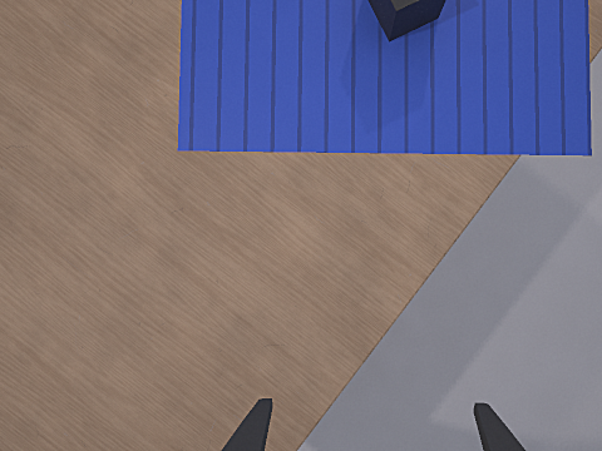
- end effector lateral offset to the spot at pixel (x=173, y=85): 6.9 inches left
- side offset from the jaws to the spot at pixel (x=291, y=142): 2.6 inches left
- fingertips to the spot at pixel (x=60, y=377): 14.3 inches
